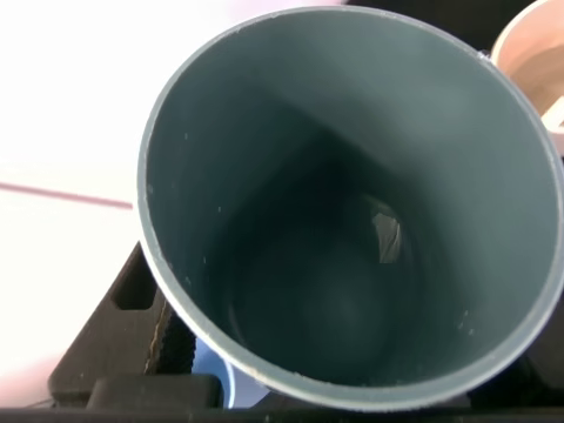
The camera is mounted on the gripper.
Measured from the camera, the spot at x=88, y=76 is 38 centimetres away.
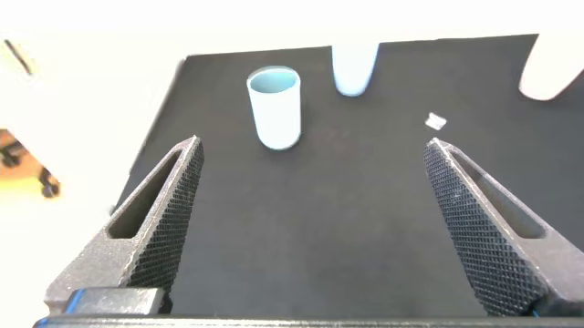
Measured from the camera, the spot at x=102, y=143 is 41 centimetres away.
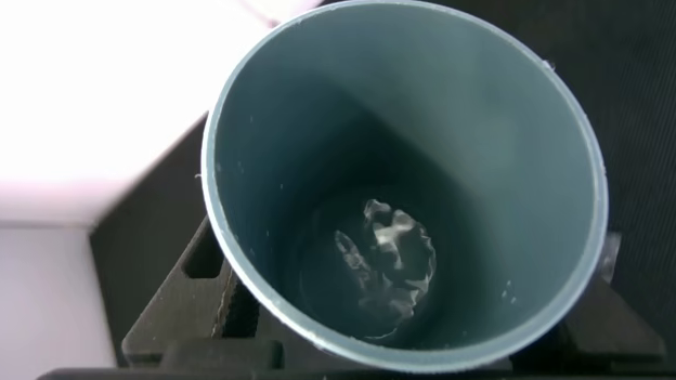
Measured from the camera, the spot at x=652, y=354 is 6 centimetres away.
